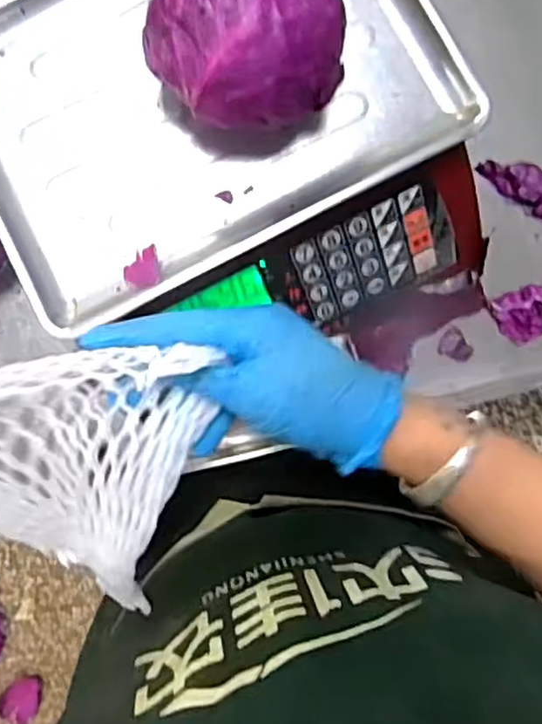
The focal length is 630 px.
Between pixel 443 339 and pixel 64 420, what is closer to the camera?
pixel 64 420

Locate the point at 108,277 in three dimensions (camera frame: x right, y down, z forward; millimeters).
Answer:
(-110, -58, 416)

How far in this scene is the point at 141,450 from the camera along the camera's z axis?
1.133 feet

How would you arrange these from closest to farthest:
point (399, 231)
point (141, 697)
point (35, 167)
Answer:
point (141, 697) → point (35, 167) → point (399, 231)

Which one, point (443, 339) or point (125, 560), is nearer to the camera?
point (125, 560)

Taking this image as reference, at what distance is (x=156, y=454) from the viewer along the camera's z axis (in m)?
0.347

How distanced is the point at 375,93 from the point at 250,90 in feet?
0.420

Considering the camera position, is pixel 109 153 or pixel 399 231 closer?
pixel 109 153

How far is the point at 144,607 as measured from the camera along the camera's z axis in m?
0.396

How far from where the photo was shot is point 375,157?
428mm

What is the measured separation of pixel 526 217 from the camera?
55.9cm

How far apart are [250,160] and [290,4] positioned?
0.118 m

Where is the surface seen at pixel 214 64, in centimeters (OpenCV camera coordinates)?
(-3.0, -16.5, 32.6)

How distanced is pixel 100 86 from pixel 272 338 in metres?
0.240

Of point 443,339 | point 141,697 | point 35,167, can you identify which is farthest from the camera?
point 443,339

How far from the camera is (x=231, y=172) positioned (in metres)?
0.420

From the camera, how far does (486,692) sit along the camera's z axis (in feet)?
0.885

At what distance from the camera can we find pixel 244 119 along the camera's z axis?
0.356m

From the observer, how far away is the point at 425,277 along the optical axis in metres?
0.531

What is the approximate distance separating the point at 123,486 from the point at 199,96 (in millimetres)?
221

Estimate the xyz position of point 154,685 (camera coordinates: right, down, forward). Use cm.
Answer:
(-5.8, 15.0, 33.3)

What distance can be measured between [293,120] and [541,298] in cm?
29.3

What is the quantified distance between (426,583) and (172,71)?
0.975ft
